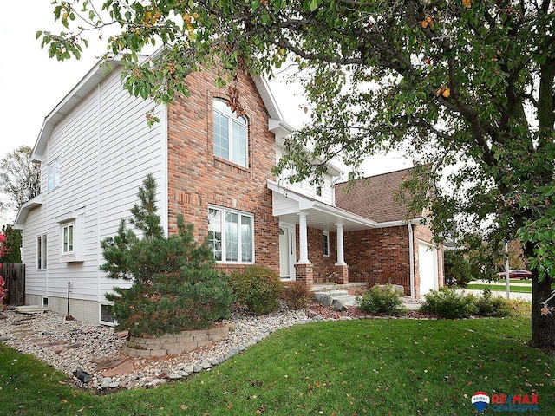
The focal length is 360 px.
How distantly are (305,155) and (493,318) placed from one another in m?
7.12

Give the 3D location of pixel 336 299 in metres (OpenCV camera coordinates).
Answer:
(1.86, 2.86, 11.27)

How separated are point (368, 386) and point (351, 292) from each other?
395 inches

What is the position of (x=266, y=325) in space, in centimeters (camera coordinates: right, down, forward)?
(-25, 266, 816)

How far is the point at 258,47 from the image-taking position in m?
4.87

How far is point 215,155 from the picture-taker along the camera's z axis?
34.4 feet

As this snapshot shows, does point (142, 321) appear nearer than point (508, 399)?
No

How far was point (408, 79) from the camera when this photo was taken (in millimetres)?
4977

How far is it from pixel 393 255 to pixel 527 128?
1135cm

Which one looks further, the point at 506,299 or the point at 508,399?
the point at 506,299

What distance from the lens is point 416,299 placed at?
1498cm

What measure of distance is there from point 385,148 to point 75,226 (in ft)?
33.6

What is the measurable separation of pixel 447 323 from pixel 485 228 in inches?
104

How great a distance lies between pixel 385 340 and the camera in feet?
21.9

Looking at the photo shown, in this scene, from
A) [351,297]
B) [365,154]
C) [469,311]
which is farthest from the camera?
[351,297]

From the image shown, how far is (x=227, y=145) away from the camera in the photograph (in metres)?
11.1

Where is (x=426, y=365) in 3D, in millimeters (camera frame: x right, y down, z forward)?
(2290, 2423, 5547)

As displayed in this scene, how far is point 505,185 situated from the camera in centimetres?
506

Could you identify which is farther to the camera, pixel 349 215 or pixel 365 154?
pixel 349 215

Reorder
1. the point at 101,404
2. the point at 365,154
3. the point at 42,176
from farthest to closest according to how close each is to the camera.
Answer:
the point at 42,176
the point at 365,154
the point at 101,404

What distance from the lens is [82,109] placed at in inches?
494

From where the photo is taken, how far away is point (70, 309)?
40.9 feet

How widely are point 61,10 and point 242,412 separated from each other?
4934mm
